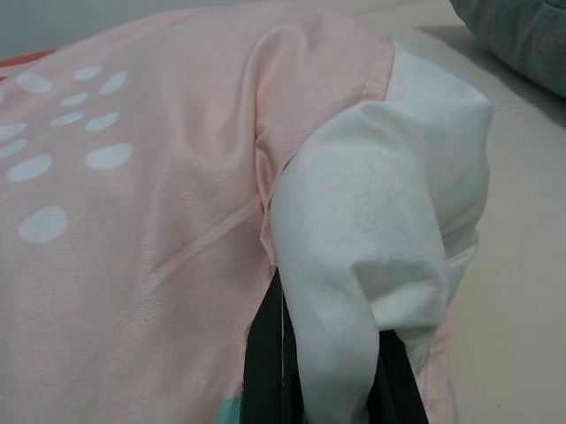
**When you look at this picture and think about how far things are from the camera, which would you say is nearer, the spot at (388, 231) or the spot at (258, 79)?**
The spot at (388, 231), it seems.

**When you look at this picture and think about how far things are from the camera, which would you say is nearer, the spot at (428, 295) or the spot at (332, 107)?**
The spot at (428, 295), it seems.

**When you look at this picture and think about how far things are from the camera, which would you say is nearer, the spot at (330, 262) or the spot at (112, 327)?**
The spot at (330, 262), it seems.

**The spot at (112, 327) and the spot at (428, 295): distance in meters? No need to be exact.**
It's about 0.07 meters.

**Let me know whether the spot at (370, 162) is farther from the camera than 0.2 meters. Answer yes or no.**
No

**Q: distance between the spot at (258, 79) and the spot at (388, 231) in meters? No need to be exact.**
Around 0.08 meters.

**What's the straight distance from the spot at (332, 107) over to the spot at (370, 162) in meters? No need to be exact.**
Somewhere around 0.04 meters.

